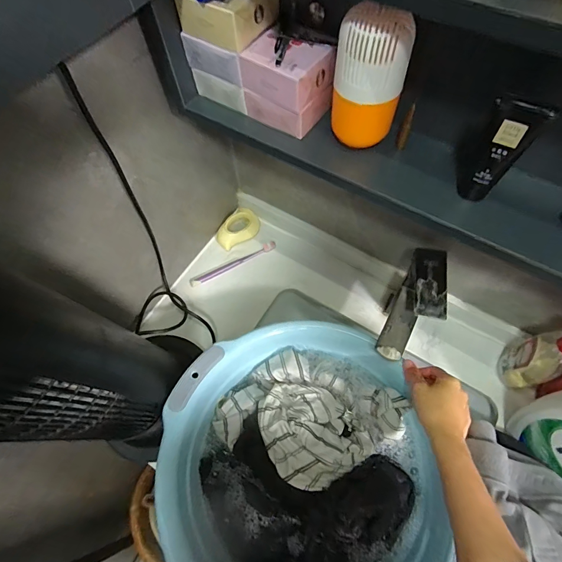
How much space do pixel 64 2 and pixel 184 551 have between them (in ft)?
1.738

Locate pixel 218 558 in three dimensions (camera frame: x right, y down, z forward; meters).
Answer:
(-0.082, 0.367, 0.462)

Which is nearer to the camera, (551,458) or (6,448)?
(551,458)

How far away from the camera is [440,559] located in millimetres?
404

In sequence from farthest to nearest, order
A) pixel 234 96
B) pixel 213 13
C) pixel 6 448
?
pixel 6 448 > pixel 234 96 > pixel 213 13

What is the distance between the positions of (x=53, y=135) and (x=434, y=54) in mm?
392

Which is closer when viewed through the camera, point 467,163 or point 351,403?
point 467,163

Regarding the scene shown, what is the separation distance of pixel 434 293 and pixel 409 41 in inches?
12.04

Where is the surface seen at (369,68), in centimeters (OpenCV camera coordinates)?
(7.7, -18.5, 30.4)

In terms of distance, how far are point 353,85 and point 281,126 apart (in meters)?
0.103

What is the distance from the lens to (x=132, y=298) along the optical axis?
0.623 meters

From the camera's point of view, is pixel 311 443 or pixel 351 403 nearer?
pixel 311 443

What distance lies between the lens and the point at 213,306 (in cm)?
70.0

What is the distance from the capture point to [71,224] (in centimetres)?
43.6

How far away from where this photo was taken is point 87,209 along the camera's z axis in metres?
0.450

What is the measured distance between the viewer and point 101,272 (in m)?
0.524

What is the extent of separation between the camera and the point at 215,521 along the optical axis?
1.581ft

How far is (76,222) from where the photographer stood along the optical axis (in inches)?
17.41

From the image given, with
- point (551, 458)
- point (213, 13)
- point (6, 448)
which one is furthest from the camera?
point (6, 448)

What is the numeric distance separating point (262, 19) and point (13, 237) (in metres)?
0.353

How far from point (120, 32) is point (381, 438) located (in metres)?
0.608

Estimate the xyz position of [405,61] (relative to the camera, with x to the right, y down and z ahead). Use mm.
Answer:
(110, -194, 309)

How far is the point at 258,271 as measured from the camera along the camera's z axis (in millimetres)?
719
